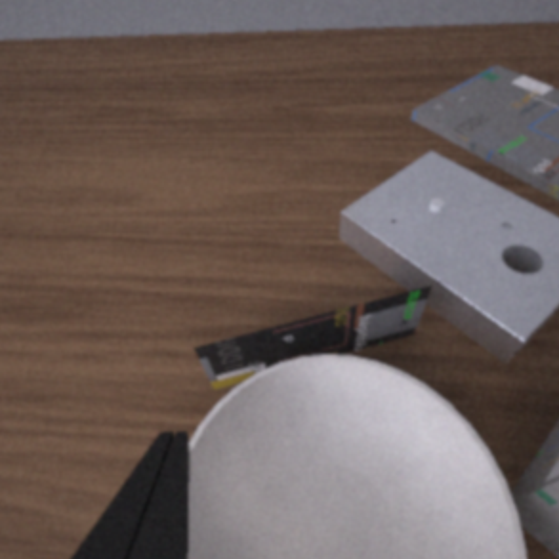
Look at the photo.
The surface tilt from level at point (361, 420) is 40 degrees.
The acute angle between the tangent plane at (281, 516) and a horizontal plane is 1 degree.
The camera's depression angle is 53 degrees.
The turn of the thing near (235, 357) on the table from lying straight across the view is 15 degrees.
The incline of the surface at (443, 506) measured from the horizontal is 41 degrees.
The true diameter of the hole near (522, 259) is 0.028 m.
